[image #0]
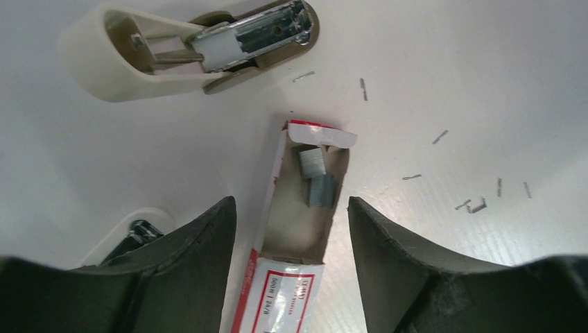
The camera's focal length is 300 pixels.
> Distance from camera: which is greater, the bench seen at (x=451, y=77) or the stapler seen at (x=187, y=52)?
The bench
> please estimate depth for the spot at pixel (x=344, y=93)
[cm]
16.2 cm
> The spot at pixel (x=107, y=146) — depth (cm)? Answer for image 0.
13.7 cm
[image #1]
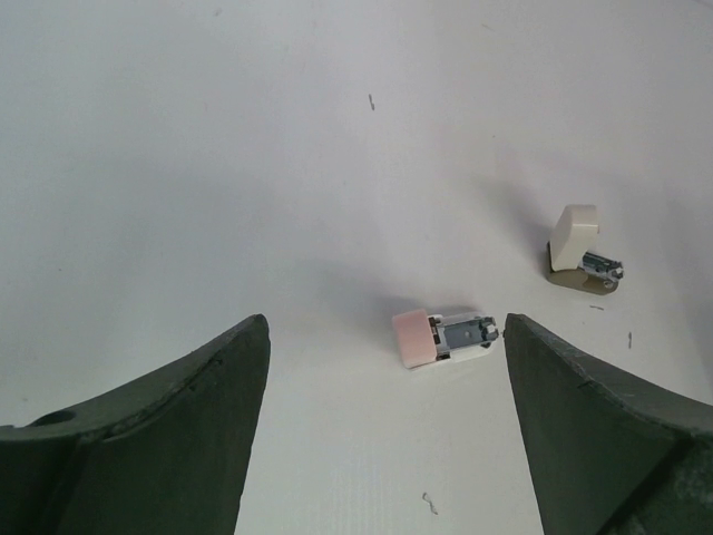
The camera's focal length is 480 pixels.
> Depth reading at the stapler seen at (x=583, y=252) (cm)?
28.2 cm
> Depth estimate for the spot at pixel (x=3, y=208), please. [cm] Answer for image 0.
13.0 cm
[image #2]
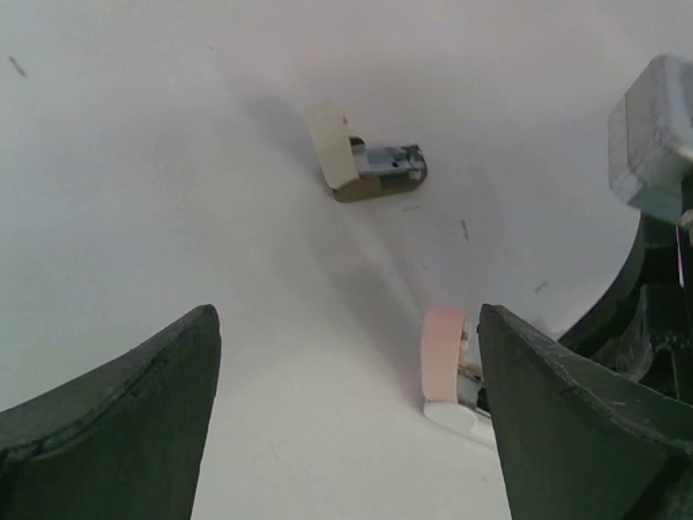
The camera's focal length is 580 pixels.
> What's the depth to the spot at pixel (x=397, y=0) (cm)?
40.1 cm
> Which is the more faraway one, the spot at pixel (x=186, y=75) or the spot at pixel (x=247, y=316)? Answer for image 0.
The spot at pixel (x=247, y=316)
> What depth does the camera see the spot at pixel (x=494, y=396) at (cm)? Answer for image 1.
28.3 cm
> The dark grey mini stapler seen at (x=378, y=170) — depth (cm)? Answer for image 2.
31.4 cm
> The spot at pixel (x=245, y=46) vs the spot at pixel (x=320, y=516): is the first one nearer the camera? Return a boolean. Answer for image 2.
False
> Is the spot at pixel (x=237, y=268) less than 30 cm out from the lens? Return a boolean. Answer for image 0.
True
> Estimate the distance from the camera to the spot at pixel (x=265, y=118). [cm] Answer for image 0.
15.3 cm
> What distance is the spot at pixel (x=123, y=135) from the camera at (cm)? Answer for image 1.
26.6 cm
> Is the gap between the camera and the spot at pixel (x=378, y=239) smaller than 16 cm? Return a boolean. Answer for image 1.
False
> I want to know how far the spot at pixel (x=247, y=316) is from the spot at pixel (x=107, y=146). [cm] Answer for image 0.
10.5 cm
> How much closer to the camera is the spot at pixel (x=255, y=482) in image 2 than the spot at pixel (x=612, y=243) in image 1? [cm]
11.0 cm
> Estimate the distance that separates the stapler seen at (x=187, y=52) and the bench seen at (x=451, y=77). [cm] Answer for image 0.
14.9 cm
